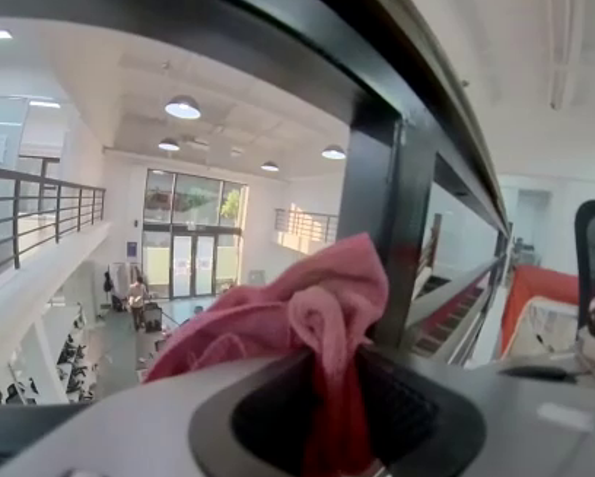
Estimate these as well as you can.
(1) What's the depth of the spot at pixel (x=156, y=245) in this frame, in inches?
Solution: approx. 242.8in
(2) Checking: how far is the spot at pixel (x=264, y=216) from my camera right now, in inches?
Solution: approx. 319.9in
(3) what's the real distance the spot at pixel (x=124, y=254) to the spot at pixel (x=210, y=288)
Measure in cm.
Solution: approx. 305.3cm
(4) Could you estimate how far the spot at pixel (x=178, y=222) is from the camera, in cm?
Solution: approx. 654.4cm
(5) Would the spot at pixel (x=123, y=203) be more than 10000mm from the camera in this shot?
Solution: no
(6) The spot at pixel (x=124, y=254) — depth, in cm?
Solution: approx. 546.1cm
